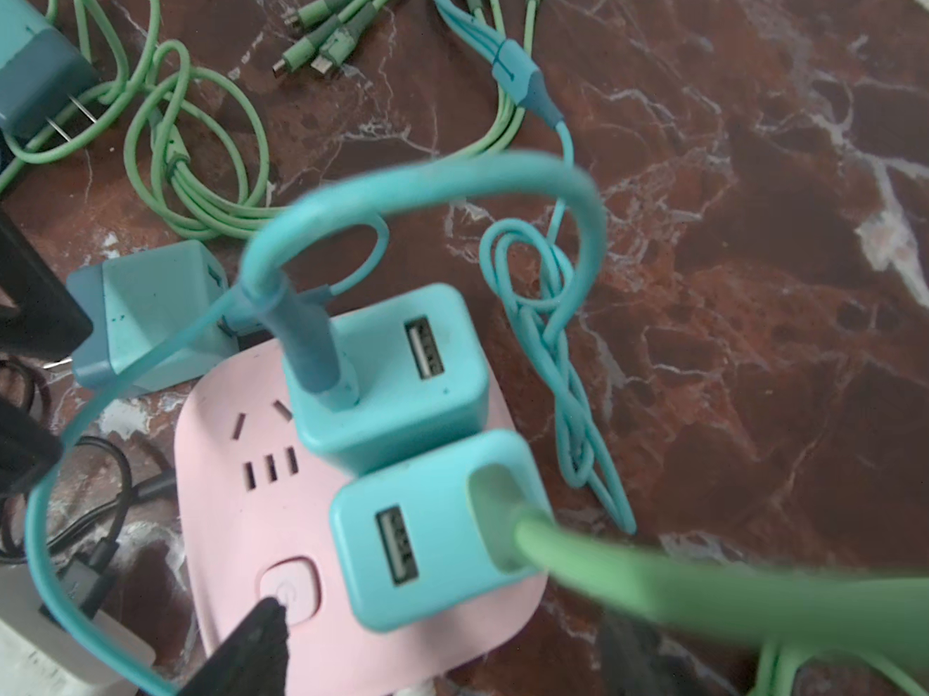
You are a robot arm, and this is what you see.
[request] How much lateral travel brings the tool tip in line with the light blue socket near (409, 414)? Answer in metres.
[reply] 0.004 left
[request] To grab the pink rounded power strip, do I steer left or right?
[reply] left
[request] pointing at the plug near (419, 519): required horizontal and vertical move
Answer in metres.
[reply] 0.002 left, 0.021 up
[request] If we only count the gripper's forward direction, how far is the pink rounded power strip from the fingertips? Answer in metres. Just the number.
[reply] 0.046
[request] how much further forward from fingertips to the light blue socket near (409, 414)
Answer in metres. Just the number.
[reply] 0.017
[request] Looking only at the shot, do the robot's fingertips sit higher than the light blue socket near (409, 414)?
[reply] no
